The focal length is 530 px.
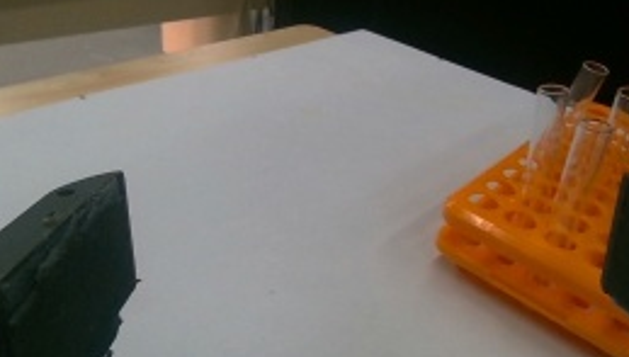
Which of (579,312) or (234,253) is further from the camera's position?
(234,253)

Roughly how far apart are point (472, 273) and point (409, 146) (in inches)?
6.69

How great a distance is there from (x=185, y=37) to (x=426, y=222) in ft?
6.836

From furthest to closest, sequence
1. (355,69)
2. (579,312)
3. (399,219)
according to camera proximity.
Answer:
(355,69)
(399,219)
(579,312)

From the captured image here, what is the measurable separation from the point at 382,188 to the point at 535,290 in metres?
0.142

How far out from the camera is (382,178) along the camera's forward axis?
40.5 cm

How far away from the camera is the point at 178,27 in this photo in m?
2.266

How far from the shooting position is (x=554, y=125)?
284 mm

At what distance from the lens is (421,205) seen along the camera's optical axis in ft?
1.246

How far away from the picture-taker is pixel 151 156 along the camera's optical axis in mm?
397

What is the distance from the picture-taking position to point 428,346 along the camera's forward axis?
0.269 m

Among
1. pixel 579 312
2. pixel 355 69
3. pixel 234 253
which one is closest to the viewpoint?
pixel 579 312

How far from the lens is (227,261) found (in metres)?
0.309

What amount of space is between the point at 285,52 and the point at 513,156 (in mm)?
339

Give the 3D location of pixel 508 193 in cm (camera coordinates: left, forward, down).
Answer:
(-11.9, 32.2, 0.9)

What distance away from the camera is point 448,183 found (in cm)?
40.9

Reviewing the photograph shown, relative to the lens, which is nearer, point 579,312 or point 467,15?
point 579,312

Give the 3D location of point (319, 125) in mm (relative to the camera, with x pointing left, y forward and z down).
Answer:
(-4, 471, -47)

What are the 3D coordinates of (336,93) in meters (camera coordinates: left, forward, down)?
(-0.022, 0.533, -0.085)

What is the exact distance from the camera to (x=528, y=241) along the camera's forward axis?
0.274 metres

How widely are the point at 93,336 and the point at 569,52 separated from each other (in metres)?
1.210
